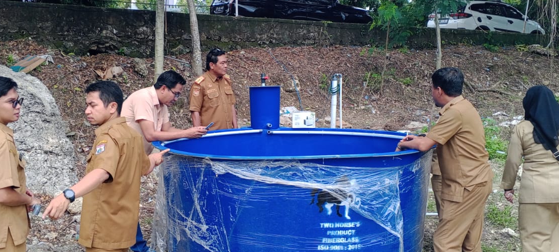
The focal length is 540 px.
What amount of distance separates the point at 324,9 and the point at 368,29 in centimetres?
134

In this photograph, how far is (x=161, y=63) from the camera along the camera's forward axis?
7.18 meters

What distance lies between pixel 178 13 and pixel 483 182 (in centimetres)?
668

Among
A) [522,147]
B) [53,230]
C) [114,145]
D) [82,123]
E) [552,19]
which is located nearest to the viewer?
[114,145]

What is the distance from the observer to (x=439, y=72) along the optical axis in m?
3.42

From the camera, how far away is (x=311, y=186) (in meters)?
2.96

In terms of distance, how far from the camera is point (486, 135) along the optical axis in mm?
7676

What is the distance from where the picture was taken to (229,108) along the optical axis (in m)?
4.99

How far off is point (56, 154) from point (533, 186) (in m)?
4.32

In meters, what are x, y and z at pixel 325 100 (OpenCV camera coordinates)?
(0.78, -0.44, 9.16)

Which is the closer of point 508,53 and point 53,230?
point 53,230

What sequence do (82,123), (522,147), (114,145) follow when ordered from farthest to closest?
(82,123) > (522,147) > (114,145)

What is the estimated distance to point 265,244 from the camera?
3039 millimetres

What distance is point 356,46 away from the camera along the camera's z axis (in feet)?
36.4

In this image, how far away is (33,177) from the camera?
5.12m

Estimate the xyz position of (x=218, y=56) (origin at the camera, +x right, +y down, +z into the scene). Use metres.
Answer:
(-0.54, -0.61, 4.73)

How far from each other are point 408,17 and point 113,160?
7.86 m

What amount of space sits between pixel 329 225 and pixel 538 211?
63.7 inches

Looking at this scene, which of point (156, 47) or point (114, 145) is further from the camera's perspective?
point (156, 47)

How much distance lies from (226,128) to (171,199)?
1516 millimetres

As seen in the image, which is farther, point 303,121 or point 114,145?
point 303,121

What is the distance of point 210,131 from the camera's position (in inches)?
164

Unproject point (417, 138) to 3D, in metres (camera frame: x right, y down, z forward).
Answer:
(0.85, 0.08, 3.31)
